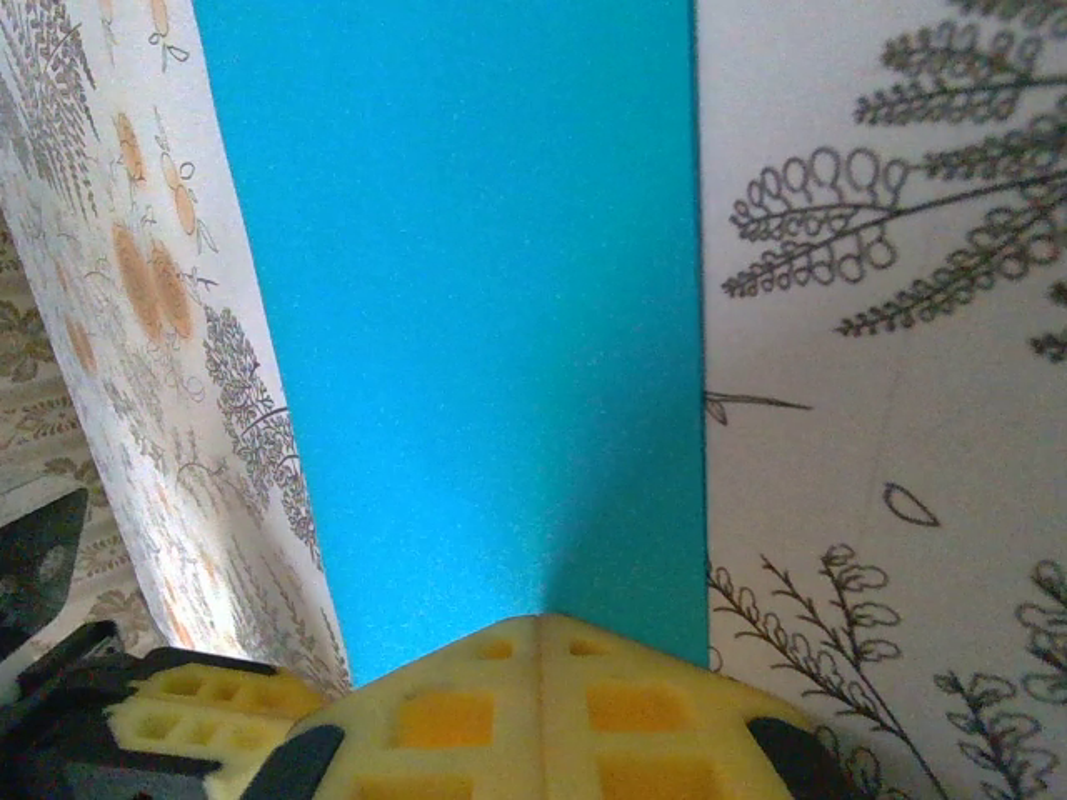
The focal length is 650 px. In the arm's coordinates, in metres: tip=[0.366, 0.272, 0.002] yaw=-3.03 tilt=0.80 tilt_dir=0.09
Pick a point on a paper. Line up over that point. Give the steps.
Paper: at (484, 284)
Going straight down, the gripper lands at: (552, 643)
Gap right in the picture ≈ -0.010 m
Gap up in the picture ≈ 0.051 m
Picture right, in the arm's axes = (cos(yaw), sin(yaw)) = (cos(-3.03), sin(-3.03)) = (-0.994, -0.111)
Picture up, in the arm's axes = (-sin(yaw), cos(yaw)) = (0.111, -0.994)
Move = gap right × picture right + gap up × picture up = -0.010 × (-0.994, -0.111) + 0.051 × (0.111, -0.994) = (0.016, -0.050) m
Target = tip + move = (0.366, 0.272) + (0.016, -0.050) = (0.382, 0.222) m
Length of the move = √(0.016² + (-0.050)²) = 0.052 m
Lined up to begin with (within 0.02 m)? 0.052 ≥ 0.02, so no
